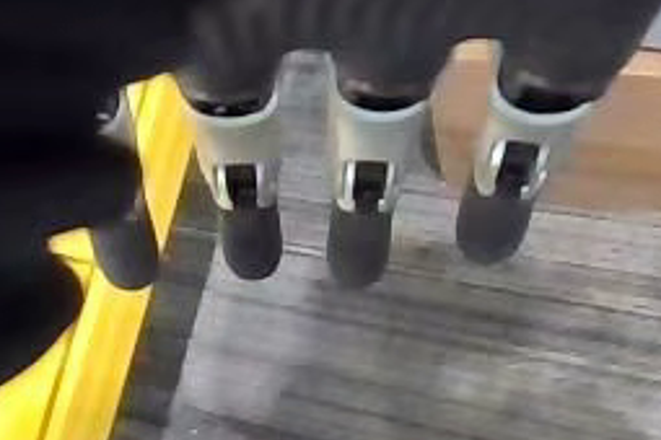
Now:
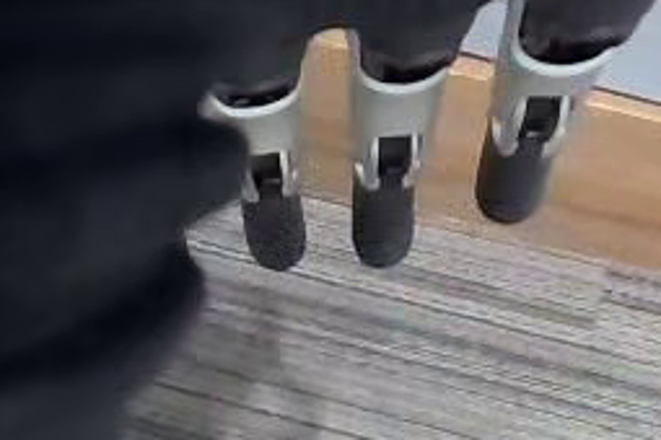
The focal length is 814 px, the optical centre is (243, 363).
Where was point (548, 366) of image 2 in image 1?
out of view
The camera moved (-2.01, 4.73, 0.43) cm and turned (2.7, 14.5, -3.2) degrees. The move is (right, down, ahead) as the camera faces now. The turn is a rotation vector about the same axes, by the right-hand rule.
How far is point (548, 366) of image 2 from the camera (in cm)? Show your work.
Match in image 1: out of view, so can't triangulate
Depth by eye ≈ 58.9 cm
